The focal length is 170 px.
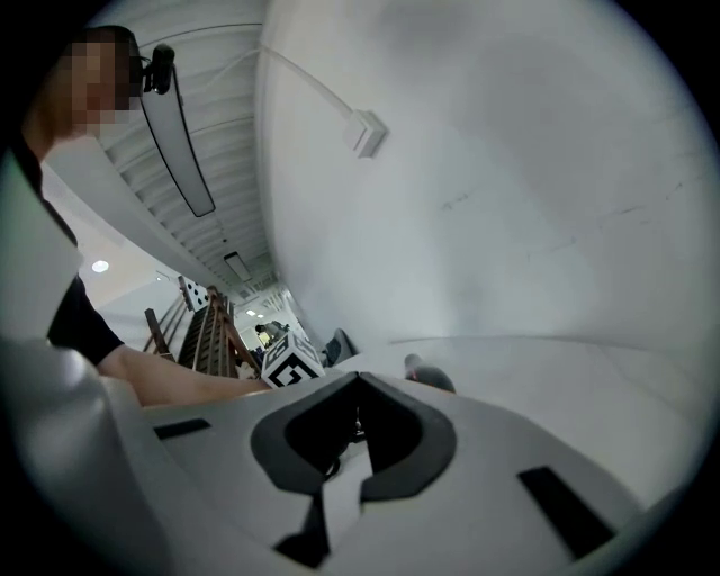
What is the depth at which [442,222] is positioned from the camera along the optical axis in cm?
32.5

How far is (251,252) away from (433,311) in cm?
324.6

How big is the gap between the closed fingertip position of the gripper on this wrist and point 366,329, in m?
0.85

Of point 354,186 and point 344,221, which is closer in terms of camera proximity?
point 354,186

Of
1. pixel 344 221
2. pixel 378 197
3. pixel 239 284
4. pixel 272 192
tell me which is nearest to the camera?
pixel 378 197

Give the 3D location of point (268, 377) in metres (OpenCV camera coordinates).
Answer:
(-0.124, 0.120, 0.192)

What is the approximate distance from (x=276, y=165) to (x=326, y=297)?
0.97m

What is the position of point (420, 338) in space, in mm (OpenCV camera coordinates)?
(206, 183, 571)

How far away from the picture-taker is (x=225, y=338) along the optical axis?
6.832 feet

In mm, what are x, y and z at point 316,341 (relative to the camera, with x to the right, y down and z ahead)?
(-880, 1069, 3154)

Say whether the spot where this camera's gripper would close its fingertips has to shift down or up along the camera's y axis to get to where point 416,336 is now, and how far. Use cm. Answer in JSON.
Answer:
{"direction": "down", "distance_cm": 12.9}

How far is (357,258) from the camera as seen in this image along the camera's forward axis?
0.66 m

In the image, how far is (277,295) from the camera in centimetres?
515.4

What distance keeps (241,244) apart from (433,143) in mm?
2952

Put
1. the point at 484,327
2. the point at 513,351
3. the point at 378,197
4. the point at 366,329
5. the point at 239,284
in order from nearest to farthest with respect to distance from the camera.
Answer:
the point at 513,351, the point at 484,327, the point at 378,197, the point at 366,329, the point at 239,284

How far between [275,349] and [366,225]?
1.433 ft

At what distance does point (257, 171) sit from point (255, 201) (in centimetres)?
54.5

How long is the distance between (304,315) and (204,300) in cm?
483.6

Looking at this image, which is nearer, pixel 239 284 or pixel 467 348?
pixel 467 348

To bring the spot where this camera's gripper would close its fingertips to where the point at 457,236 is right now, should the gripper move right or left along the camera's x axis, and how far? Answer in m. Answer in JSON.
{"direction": "right", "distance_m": 0.202}

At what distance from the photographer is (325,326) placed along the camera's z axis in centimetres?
181.3

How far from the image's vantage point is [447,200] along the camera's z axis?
0.966ft

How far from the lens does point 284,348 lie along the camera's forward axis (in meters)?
0.21

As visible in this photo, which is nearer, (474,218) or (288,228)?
(474,218)

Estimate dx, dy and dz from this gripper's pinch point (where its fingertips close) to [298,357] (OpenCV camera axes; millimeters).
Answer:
(-76, 39, 98)

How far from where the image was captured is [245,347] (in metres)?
2.41

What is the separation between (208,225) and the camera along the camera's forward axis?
1.55 meters
